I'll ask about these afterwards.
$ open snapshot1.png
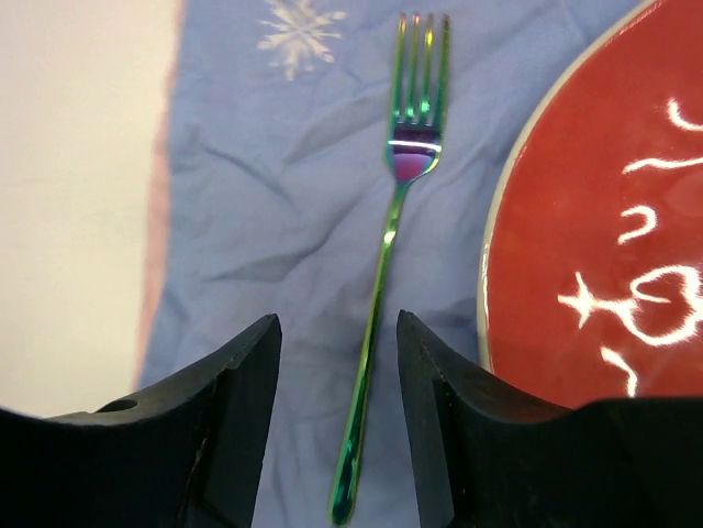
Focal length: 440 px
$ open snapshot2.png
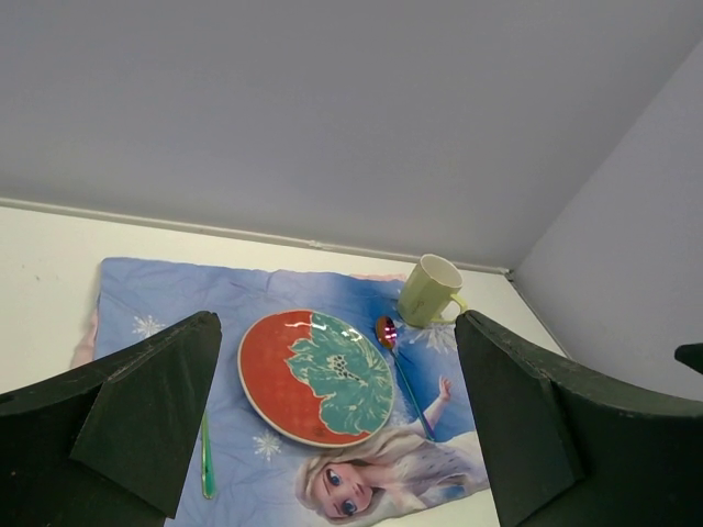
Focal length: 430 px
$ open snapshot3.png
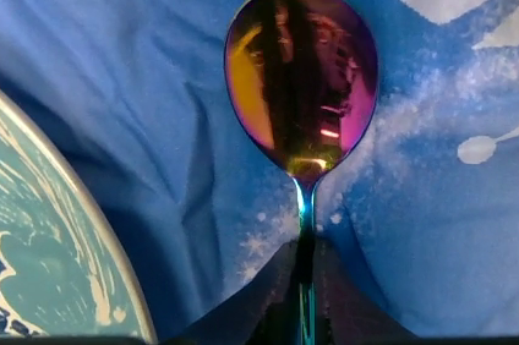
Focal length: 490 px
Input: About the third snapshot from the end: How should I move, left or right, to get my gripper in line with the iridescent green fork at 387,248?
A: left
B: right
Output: B
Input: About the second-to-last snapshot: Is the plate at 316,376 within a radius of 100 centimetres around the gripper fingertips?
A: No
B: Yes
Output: B
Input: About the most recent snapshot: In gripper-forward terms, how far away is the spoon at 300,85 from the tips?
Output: 1.1 centimetres
